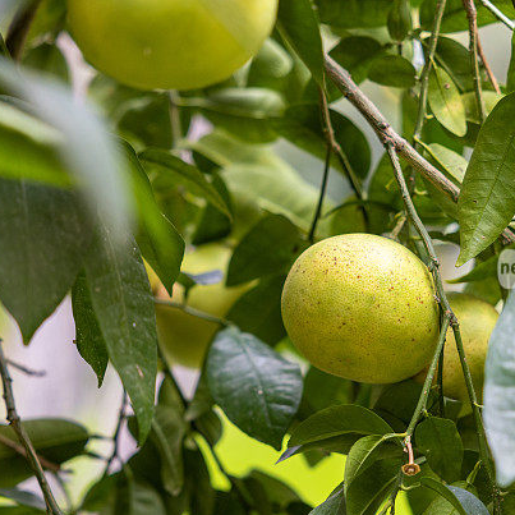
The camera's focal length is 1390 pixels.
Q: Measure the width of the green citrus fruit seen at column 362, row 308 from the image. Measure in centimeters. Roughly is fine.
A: About 8 cm
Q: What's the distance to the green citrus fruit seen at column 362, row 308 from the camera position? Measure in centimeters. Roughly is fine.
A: About 71 cm
